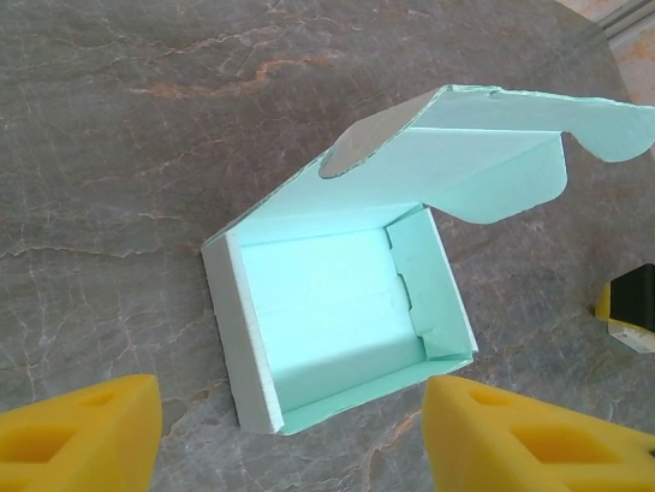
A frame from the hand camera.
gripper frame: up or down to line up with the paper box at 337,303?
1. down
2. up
1. down
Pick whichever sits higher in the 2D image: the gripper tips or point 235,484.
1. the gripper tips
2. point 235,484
1. the gripper tips
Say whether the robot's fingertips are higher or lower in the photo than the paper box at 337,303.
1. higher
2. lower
2. lower
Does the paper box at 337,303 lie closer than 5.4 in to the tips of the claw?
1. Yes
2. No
2. No
